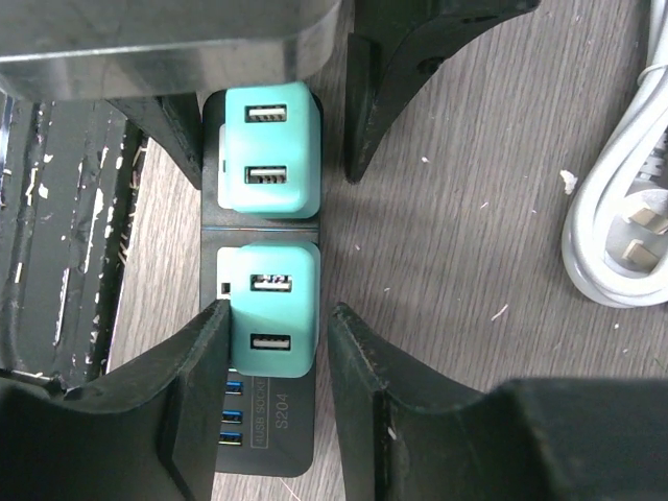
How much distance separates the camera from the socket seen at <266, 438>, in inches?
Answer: Its depth is about 6.9 inches.
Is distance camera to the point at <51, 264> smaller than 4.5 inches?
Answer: No
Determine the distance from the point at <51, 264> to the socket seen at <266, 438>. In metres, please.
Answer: About 0.134 metres apart.
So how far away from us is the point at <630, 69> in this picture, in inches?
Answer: I'd estimate 8.2 inches.
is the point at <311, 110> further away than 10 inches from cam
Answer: No
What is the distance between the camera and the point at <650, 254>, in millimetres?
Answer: Around 181 millimetres.
